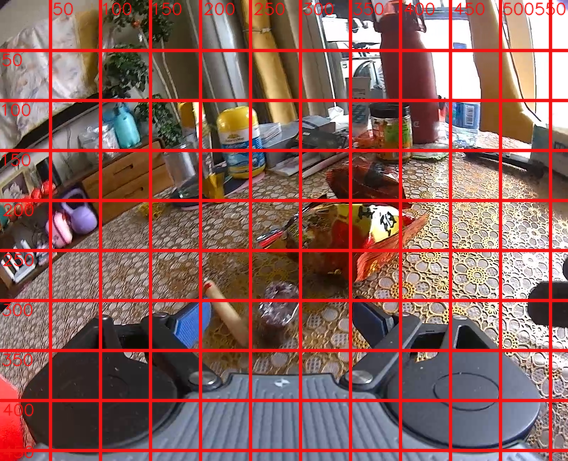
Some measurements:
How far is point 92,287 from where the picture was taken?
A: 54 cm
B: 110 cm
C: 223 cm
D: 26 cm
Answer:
D
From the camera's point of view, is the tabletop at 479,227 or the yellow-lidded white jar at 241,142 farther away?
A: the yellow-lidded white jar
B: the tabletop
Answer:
A
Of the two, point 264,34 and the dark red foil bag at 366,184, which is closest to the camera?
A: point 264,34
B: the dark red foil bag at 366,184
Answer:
B
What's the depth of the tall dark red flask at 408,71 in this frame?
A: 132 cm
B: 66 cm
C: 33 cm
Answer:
C
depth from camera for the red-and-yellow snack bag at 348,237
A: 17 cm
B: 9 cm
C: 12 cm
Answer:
A
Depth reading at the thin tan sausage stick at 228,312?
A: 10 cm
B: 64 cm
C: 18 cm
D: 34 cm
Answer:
C
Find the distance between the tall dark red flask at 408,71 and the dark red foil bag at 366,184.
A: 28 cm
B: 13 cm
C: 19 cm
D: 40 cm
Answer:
A
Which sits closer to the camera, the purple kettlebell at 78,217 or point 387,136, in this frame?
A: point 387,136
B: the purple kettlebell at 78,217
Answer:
A
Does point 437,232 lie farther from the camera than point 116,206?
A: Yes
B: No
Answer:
B
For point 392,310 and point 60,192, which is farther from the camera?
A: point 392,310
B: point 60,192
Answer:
B
